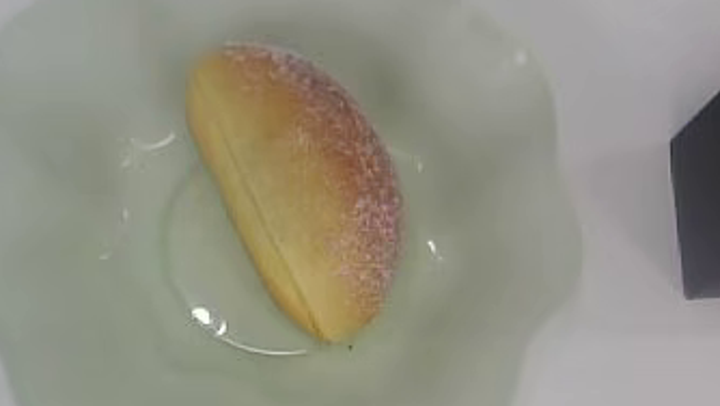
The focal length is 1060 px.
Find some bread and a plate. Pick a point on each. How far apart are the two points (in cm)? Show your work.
Bread: at (302, 169), depth ≈ 36.8 cm
Plate: at (91, 251), depth ≈ 39.8 cm
Offset across the image ≈ 8.8 cm
Depth offset = 39.8 - 36.8 = 3.0 cm
Total distance = √(offset across the image² + depth offset²) = √(8.8² + 3.0²) = 9.3 cm
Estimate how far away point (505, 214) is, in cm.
41.2
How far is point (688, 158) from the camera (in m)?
0.445
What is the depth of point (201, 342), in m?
0.412
